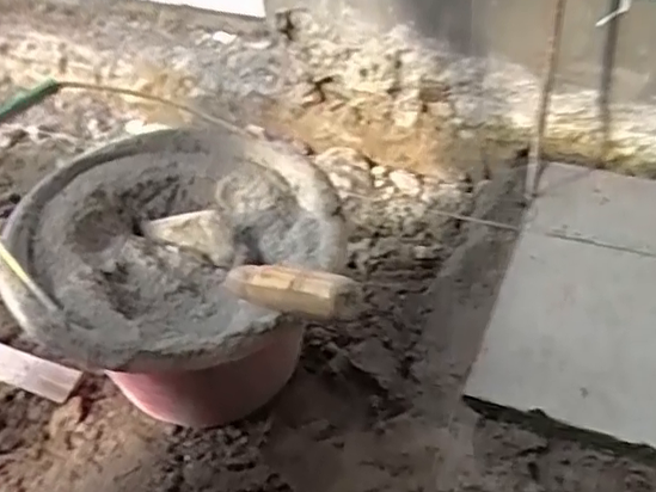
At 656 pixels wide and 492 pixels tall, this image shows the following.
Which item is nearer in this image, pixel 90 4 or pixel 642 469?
pixel 642 469

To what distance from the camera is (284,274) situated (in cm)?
52.1

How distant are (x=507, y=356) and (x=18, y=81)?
0.952m

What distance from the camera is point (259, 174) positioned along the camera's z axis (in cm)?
68.4

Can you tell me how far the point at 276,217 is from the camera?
665mm

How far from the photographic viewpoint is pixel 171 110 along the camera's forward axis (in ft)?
3.582

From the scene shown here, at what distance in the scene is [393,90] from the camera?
954 millimetres

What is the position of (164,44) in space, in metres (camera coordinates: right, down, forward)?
(-0.261, -0.322, 1.134)

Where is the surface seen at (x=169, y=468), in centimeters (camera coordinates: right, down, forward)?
(-14.8, 20.9, 66.4)

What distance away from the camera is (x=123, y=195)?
2.242ft

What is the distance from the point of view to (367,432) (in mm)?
655

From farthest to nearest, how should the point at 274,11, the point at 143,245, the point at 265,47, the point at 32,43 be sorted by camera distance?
1. the point at 32,43
2. the point at 265,47
3. the point at 274,11
4. the point at 143,245

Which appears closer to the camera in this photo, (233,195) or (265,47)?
(233,195)

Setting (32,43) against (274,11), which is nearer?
(274,11)

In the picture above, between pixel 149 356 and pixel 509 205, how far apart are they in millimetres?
506

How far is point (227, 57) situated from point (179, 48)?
74 mm

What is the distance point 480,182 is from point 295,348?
47.3 cm

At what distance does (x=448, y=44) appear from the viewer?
0.896m

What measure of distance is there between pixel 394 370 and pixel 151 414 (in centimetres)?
24.6

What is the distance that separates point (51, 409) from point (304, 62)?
559 mm

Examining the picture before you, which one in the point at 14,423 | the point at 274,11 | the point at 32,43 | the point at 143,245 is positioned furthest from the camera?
the point at 32,43

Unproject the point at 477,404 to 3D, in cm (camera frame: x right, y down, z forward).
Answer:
(13.6, 14.5, 63.3)

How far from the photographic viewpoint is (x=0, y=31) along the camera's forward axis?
3.929 ft
